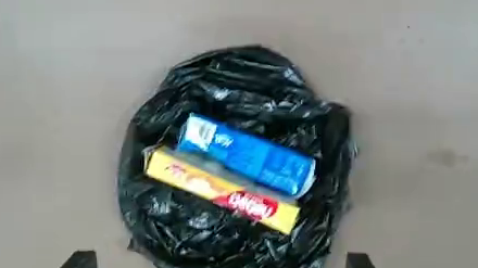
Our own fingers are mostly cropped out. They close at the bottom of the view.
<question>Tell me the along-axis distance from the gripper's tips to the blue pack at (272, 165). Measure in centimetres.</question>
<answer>40.0 cm</answer>
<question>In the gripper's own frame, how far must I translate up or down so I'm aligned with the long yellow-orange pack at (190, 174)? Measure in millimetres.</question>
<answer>Down by 60 mm</answer>
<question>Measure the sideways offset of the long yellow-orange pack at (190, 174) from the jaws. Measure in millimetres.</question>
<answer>Left by 68 mm</answer>
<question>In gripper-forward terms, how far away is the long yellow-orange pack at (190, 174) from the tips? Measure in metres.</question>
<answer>0.366 m</answer>
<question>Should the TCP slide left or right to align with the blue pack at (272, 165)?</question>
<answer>Right</answer>
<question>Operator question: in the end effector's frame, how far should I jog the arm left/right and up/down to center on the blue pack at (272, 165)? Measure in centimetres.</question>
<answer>Right by 3.5 cm and down by 5.6 cm</answer>
